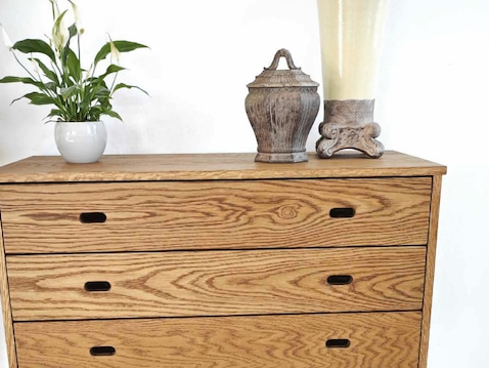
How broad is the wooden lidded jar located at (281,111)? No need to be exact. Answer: Roughly 15 centimeters.
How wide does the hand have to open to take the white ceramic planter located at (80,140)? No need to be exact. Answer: It measures about 11 centimeters.
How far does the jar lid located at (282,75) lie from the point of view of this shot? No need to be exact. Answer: Roughly 177 centimeters.
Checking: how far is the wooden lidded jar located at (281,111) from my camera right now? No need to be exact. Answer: I'd estimate 178 centimeters.
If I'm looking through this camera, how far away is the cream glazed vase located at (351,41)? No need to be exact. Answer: Estimated at 183 centimeters.
